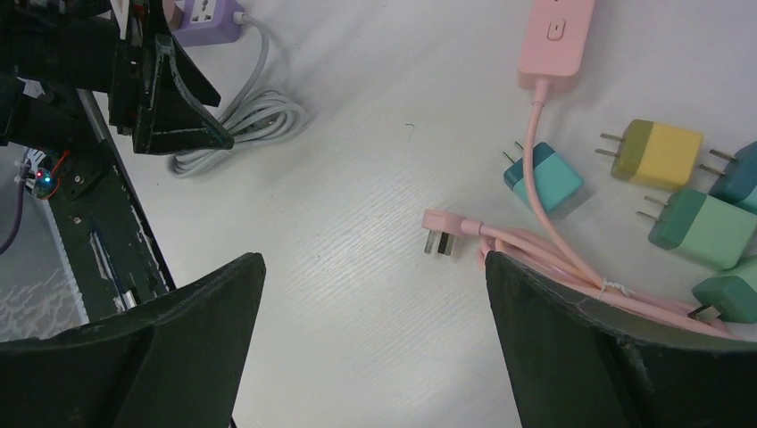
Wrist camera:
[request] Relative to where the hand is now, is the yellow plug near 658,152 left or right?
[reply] right
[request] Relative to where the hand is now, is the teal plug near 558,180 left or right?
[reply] right
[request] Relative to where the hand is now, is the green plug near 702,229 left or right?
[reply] right
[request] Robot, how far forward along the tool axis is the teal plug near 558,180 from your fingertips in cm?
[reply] 12.0
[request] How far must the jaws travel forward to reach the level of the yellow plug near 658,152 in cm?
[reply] 12.3
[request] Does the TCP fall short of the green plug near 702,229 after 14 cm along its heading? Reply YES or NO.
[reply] NO.
